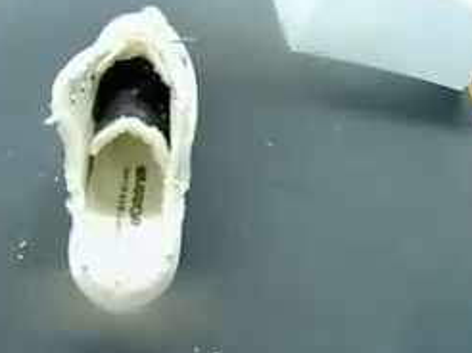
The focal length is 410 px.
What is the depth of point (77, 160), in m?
0.251
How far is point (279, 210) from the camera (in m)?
0.337
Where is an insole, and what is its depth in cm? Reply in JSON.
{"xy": [125, 175], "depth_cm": 30.3}
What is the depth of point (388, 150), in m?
0.392
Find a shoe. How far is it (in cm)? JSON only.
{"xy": [125, 93], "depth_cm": 28.3}
